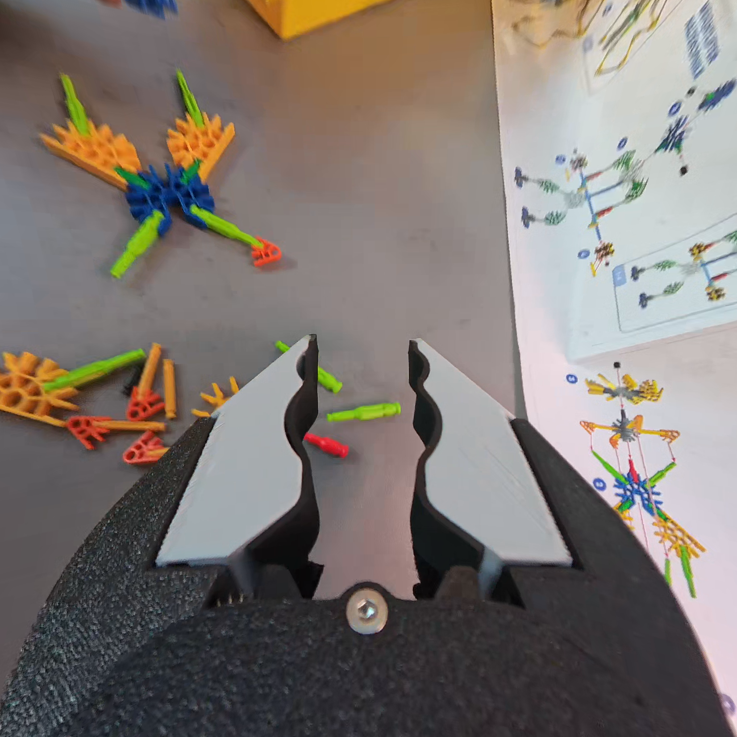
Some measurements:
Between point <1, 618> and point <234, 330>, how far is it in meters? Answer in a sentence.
The actual distance between point <234, 330> and point <1, 618> is close to 0.135 m.
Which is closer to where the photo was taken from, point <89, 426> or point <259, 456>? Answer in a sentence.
In the comparison between point <89, 426> and point <259, 456>, the closer to the camera is point <259, 456>.
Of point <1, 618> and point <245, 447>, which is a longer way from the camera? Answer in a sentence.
Of point <1, 618> and point <245, 447>, the one farther from the camera is point <1, 618>.
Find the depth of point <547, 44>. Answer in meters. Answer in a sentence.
Point <547, 44> appears at a camera distance of 0.290 m.
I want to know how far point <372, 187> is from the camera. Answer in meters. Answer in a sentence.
Point <372, 187> lies at roughly 0.218 m from the camera.
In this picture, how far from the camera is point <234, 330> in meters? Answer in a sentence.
From the viewpoint of this photo, point <234, 330> is 0.173 m away.
